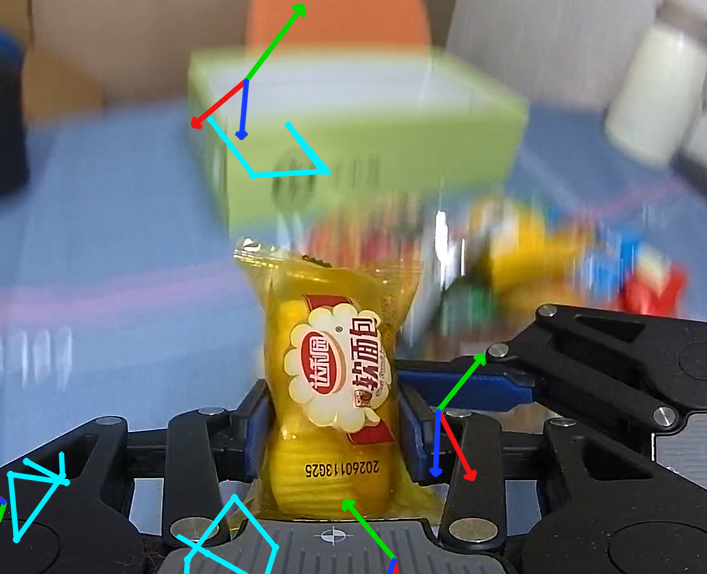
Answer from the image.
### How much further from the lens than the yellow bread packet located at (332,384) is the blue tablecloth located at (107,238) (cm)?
20.4

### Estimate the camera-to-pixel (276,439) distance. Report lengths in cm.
12.4

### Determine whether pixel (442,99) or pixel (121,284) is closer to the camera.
pixel (121,284)

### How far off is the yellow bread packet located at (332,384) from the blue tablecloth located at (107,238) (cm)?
28.3

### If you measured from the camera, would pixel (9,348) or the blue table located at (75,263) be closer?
pixel (9,348)

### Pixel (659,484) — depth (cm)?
6.5

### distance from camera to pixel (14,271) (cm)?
29.2

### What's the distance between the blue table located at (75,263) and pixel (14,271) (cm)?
5.3

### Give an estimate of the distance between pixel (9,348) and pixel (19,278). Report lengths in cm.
6.6

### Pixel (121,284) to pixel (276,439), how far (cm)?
23.1

